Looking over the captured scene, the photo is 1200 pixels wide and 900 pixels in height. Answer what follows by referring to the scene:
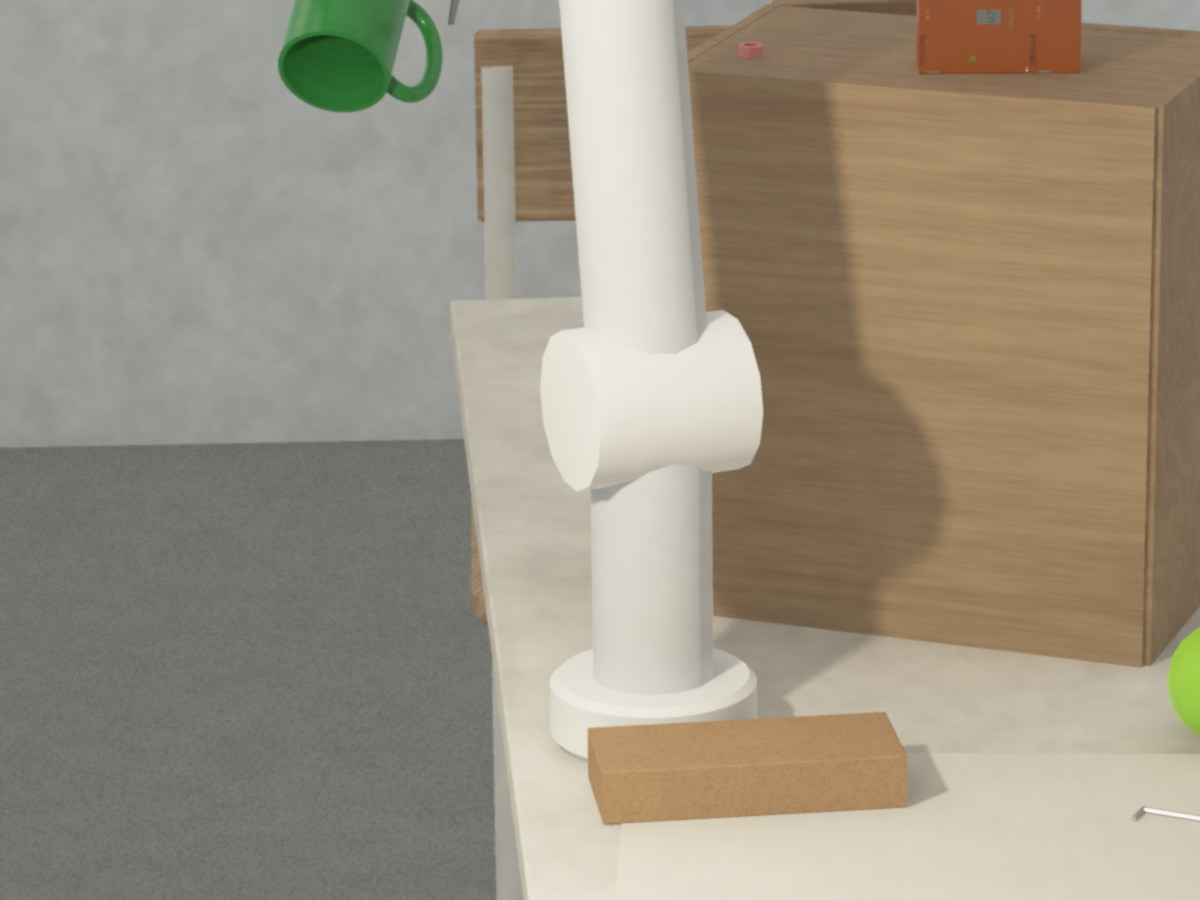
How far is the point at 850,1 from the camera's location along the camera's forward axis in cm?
288.0

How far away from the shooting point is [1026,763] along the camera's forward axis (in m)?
2.58

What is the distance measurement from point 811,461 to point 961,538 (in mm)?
95

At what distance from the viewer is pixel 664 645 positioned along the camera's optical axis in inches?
101.52

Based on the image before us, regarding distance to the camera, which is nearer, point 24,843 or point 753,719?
point 753,719

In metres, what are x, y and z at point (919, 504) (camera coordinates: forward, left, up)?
(2.741, -0.178, -0.030)

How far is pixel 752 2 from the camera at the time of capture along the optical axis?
5.87 m

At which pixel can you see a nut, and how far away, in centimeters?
(750, 50), 274.1 centimeters

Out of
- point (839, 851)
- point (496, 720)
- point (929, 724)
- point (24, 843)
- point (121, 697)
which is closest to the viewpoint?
point (839, 851)

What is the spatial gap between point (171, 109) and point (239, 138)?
8.9 centimetres

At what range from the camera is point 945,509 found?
8.976 feet

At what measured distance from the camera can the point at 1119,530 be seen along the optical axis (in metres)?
2.70

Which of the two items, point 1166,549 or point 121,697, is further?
point 121,697

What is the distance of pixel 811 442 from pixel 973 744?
0.23 metres

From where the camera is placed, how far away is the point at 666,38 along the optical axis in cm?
251.8

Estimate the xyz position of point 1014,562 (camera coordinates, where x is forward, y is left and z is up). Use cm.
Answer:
(273.0, -23.0, -6.3)

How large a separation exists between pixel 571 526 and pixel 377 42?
0.32 m

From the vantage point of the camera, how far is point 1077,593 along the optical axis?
2.72 m
